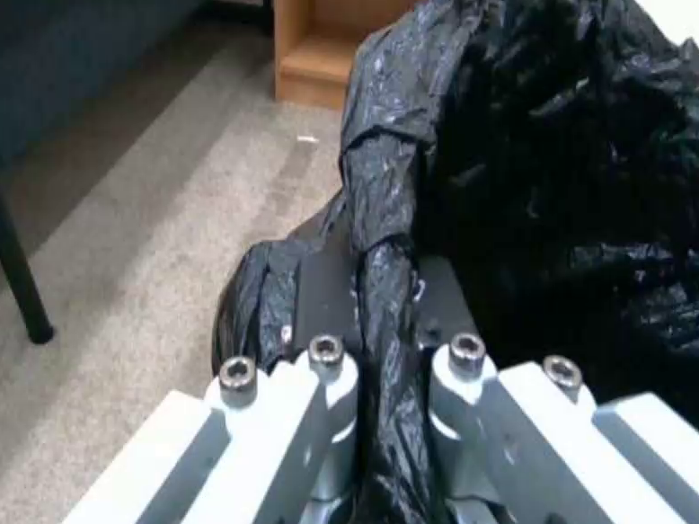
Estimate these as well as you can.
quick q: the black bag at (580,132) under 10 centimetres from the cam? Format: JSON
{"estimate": false}
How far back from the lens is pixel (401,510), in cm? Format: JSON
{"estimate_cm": 8.7}
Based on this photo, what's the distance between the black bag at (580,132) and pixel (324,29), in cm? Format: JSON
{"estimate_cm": 107.1}
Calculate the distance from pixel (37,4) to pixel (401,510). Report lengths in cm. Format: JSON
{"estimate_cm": 53.2}
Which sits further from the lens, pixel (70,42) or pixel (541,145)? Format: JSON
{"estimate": "pixel (70,42)"}
